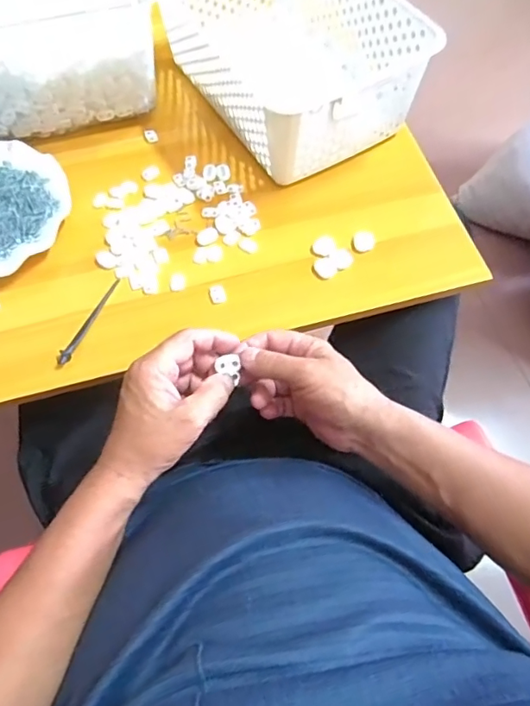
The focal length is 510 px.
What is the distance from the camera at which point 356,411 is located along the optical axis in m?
0.39

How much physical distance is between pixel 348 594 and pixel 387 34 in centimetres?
56.6

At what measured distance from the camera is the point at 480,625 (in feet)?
0.98

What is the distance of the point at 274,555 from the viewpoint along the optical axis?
30.1 centimetres

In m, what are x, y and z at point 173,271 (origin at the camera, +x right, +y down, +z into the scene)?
(-0.093, -0.083, 0.517)

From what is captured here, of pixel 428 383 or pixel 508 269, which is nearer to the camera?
pixel 428 383

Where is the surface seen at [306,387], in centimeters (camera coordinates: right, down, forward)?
(3.3, 2.7, 39.7)

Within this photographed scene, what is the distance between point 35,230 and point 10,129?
145 millimetres

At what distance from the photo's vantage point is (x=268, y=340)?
0.44 m

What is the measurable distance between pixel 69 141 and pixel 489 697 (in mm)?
645

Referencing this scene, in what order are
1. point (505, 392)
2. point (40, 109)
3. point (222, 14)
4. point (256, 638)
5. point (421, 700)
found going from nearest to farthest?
point (421, 700), point (256, 638), point (40, 109), point (222, 14), point (505, 392)

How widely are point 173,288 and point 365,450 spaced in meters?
0.25

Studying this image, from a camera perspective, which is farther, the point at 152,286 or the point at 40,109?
the point at 40,109

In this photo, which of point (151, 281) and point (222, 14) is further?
point (222, 14)

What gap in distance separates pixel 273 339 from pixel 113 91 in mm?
355

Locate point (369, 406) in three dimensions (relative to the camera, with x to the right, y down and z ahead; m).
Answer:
(0.079, 0.040, 0.387)

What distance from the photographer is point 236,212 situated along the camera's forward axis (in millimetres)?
548

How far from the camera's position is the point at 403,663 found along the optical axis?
0.23 m

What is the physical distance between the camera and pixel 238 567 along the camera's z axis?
0.982 feet

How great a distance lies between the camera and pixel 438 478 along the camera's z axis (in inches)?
14.92

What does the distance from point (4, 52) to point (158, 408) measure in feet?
1.32

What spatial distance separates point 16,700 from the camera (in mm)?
308

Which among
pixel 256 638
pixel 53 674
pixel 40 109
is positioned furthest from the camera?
pixel 40 109
